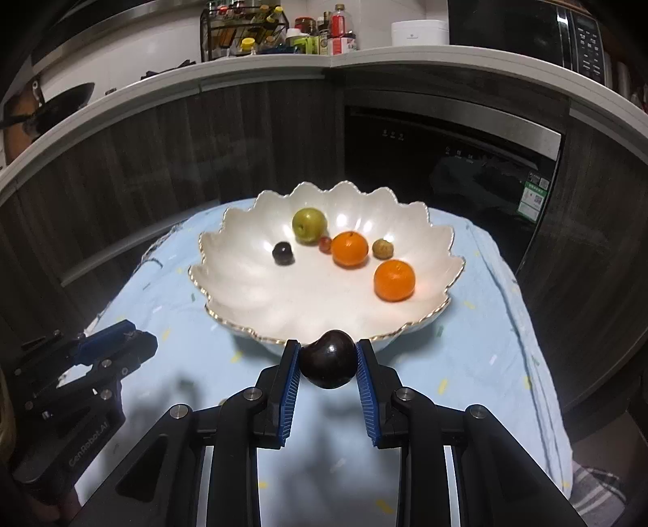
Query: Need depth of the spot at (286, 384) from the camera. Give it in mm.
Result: 85 mm
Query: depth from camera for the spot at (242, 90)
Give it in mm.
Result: 471 mm
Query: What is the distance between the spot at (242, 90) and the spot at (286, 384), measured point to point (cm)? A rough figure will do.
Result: 68 cm
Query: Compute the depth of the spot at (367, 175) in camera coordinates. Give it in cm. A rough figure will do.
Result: 67 cm
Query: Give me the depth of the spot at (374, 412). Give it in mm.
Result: 72 mm
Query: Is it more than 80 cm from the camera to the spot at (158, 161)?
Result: no
